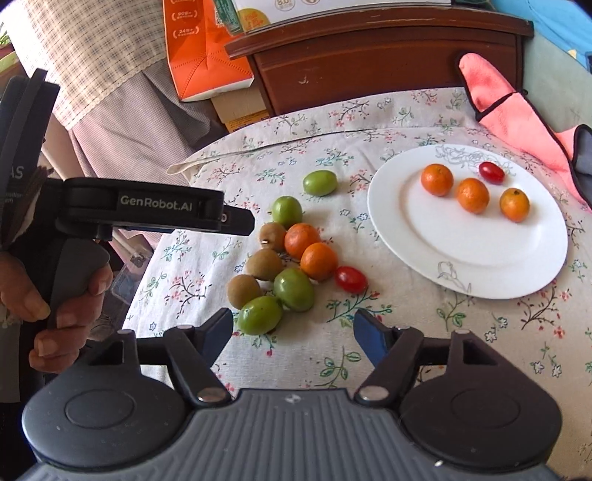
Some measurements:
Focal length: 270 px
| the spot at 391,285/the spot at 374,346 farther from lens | spot at 391,285 |
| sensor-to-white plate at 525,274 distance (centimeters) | 15.8 |
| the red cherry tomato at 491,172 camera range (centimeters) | 22.8 |
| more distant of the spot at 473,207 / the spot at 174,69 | spot at 174,69 |
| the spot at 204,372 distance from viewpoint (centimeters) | 6.6 |
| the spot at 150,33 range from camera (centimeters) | 39.3 |
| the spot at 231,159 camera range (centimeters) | 42.4 |
